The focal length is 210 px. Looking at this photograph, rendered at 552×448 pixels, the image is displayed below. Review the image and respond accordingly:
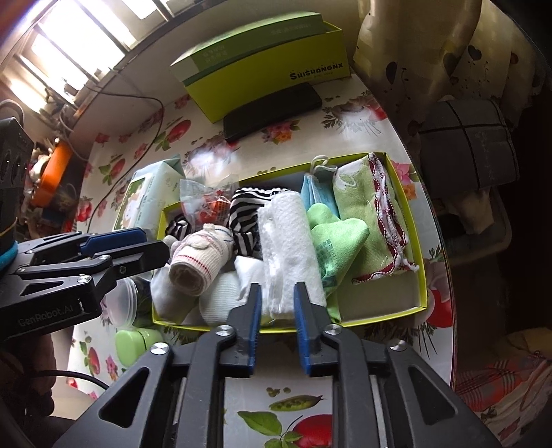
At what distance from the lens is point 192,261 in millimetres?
165

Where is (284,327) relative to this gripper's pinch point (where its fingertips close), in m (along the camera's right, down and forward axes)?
(0.006, 0.043, 0.039)

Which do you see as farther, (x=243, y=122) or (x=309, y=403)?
(x=243, y=122)

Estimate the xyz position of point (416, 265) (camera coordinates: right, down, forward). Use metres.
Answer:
(0.107, 0.024, 0.135)

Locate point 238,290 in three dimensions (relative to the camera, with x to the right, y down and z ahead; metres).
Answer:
(-0.034, 0.051, 0.188)

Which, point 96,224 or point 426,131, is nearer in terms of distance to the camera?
point 426,131

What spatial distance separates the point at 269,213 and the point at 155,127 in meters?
0.497

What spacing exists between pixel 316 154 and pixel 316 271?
0.158m

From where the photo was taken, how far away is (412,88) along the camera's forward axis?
25.6 cm

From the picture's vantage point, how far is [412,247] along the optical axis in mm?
150

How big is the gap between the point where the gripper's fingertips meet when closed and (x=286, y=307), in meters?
0.033

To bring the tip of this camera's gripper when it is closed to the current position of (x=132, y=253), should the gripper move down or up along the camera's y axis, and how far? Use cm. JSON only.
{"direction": "up", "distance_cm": 2.4}

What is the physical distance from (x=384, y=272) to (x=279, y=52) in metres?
0.332

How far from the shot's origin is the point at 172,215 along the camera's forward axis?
265 millimetres

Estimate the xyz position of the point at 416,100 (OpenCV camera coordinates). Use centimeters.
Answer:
(25.5, -24.4, 26.4)

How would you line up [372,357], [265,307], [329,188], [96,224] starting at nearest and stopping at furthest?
1. [372,357]
2. [265,307]
3. [329,188]
4. [96,224]

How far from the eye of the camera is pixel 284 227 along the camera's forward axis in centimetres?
17.0

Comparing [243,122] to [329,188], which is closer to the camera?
[329,188]

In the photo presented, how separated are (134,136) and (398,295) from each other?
728 millimetres

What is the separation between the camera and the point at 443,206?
0.411 meters

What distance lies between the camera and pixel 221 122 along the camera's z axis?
343 mm

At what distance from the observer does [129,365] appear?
172 mm

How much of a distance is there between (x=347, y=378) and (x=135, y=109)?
70.2 cm

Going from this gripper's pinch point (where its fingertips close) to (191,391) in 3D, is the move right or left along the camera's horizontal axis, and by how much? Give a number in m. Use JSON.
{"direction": "left", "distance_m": 0.026}

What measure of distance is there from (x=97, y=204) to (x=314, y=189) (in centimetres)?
59.6

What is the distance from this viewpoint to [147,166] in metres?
0.277

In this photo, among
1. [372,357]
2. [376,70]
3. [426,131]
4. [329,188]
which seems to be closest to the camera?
[372,357]
